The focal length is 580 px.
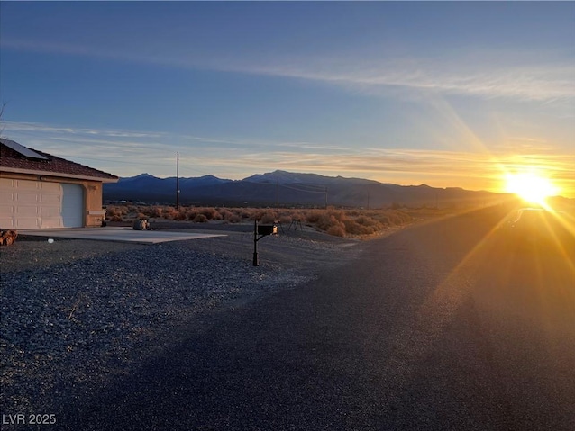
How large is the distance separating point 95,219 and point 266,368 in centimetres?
2142

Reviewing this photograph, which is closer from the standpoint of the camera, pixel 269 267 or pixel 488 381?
pixel 488 381

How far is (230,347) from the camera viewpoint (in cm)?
787

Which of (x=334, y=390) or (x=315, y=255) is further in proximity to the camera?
(x=315, y=255)

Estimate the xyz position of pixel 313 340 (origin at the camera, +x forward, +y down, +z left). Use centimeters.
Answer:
(840, 182, -37)

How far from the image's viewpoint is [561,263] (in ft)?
66.4

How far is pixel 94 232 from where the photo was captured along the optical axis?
2278 cm

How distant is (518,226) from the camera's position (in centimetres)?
3650

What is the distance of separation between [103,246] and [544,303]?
11731 mm

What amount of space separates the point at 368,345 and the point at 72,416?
13.9 ft

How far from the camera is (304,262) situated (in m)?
19.4

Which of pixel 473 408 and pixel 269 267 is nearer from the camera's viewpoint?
pixel 473 408

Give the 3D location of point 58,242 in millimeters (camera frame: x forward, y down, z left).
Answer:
(17468, 817, 6917)

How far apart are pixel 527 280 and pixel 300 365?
1092cm

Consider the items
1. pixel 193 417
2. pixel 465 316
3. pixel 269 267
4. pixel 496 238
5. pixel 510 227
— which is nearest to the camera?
pixel 193 417

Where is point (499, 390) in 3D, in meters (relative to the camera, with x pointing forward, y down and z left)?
(6.35, 1.92, -2.33)

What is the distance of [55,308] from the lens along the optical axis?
9608 millimetres

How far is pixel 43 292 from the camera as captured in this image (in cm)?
1049

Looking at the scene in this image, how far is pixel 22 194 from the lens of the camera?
2231 centimetres

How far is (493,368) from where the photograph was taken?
23.5 feet

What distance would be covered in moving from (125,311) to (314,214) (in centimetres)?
4229

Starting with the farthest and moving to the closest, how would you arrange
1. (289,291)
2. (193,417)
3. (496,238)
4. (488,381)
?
(496,238), (289,291), (488,381), (193,417)

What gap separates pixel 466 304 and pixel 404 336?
3530 millimetres
